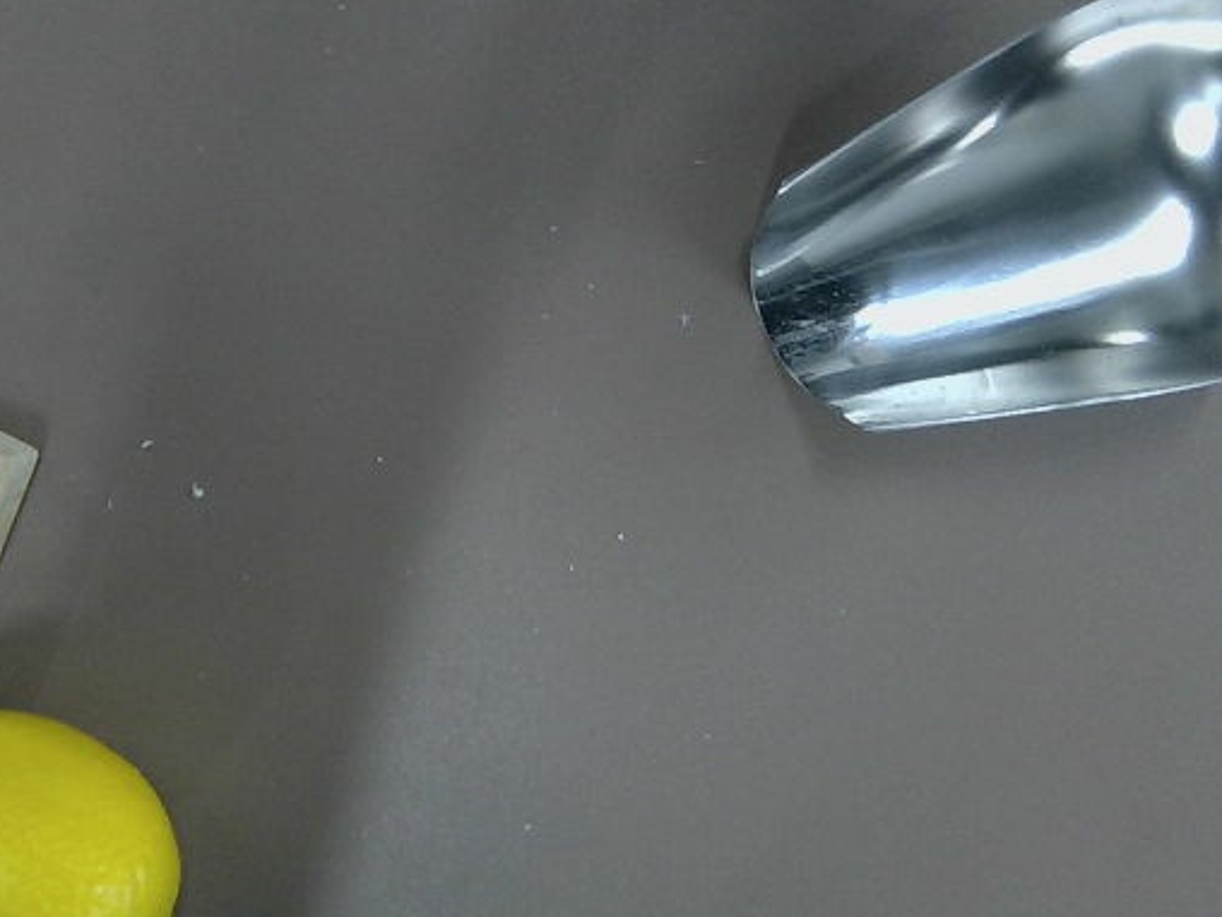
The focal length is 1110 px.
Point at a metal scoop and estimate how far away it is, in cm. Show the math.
Position in the image: (1074, 229)
Opposite edges: (1015, 41), (1069, 405)
Size in the image = √((1069 − 1015)² + (405 − 41)²) = 368 px
Actual size ≈ 9.6 cm
Distance from the camera = focal length × actual size / size in the image = 1110 × 9.6 / 368 = 29.0 cm
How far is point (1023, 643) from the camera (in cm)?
31.0
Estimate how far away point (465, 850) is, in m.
0.32
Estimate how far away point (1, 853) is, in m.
0.26
